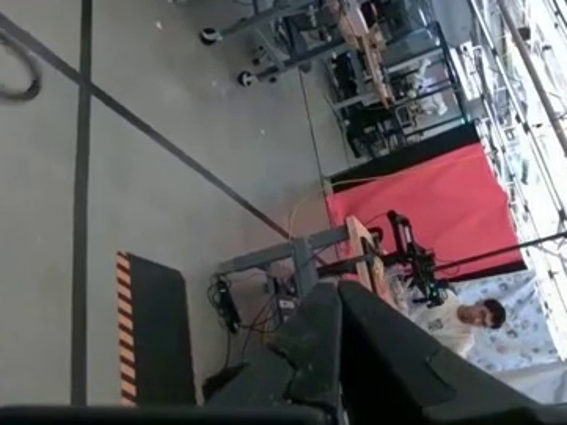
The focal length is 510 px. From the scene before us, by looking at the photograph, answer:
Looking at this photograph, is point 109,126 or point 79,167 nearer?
point 79,167

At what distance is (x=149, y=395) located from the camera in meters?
2.008

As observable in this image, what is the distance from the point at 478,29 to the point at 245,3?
2.148 meters

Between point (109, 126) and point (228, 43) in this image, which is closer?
point (109, 126)

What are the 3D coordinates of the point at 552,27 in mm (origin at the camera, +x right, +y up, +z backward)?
(2281, 1572, -4288)

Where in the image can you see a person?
[456,320]

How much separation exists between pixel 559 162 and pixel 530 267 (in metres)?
0.928

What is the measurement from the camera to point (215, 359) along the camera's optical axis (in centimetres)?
254.6

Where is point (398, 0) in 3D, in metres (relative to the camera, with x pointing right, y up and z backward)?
(1.096, 2.023, -4.843)

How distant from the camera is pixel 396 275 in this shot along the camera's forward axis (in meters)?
2.870

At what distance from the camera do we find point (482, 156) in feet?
14.427

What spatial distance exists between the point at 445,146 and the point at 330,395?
16.176 ft

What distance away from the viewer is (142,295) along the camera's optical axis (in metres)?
2.162

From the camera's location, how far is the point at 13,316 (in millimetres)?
1556

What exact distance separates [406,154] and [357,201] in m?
0.652

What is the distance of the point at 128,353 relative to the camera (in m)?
1.972

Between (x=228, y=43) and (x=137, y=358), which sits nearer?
(x=137, y=358)

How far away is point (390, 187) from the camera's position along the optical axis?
4.788m
